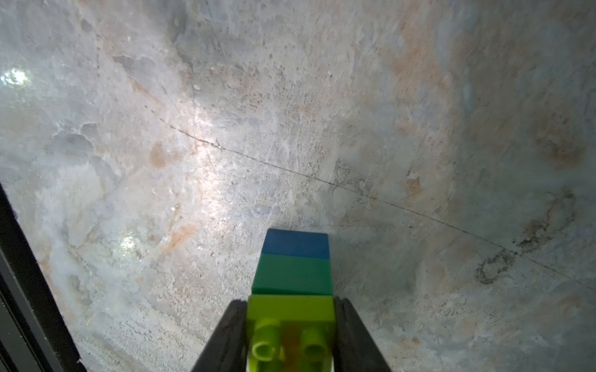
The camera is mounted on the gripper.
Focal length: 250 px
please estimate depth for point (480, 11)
~3.5 inches.
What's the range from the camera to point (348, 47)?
~3.7 inches.
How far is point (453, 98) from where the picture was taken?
~4.0 inches.
